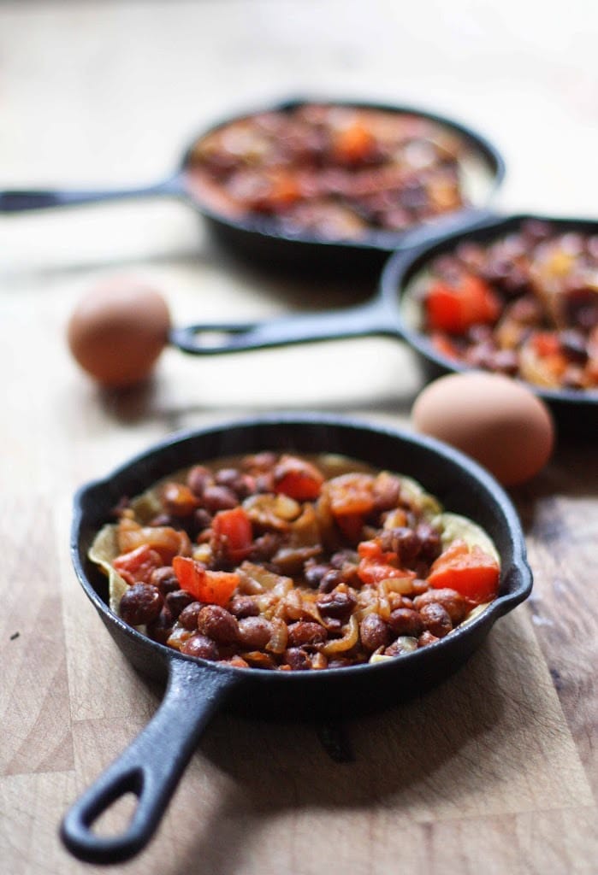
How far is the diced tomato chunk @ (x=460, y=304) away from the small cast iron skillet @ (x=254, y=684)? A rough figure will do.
about 0.27 metres
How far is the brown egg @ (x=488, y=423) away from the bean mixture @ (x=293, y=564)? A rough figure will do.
about 0.11 metres
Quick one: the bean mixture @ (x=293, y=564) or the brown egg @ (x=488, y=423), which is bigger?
the bean mixture
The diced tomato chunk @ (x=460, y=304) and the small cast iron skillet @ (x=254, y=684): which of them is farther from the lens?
the diced tomato chunk
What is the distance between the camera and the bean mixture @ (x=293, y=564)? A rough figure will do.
about 0.62 metres
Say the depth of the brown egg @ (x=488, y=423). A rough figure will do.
about 0.67 metres
